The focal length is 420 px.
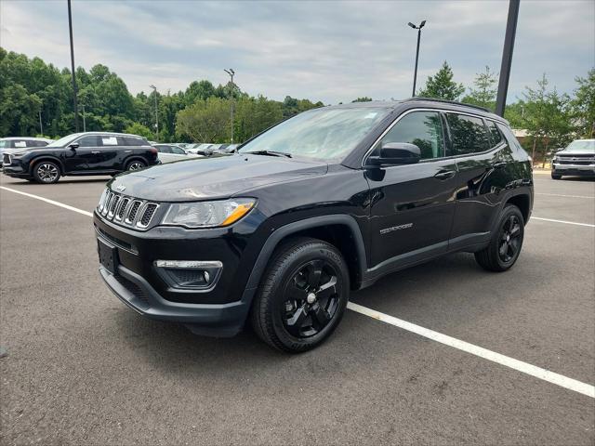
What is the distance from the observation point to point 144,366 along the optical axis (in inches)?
103

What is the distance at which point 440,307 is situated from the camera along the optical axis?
3.65 m

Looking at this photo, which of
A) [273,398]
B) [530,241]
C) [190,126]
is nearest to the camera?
[273,398]

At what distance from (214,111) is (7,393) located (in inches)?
2521

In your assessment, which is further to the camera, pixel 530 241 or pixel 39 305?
pixel 530 241

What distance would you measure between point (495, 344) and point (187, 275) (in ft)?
7.26

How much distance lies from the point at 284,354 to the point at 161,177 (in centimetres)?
143

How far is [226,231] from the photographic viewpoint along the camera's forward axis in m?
2.36

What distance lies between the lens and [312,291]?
9.11 feet

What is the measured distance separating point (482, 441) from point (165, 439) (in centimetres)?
153

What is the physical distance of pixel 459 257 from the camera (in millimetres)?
5223

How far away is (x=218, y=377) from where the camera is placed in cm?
252

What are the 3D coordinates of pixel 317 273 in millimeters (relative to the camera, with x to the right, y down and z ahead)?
(132, 335, 2752)

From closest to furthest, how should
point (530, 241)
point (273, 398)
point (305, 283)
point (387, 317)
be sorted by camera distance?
point (273, 398)
point (305, 283)
point (387, 317)
point (530, 241)

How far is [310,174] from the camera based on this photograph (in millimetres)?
2779

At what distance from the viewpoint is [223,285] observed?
2398 mm

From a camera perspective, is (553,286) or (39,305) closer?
(39,305)

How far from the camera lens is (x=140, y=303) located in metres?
2.54

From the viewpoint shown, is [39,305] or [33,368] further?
[39,305]

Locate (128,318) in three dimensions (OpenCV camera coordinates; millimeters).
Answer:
(-1337, 755, 3301)

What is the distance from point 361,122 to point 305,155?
1.84ft

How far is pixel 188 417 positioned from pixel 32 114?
87463 mm

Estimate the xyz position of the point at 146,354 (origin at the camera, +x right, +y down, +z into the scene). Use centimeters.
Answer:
(-100, 87, 276)
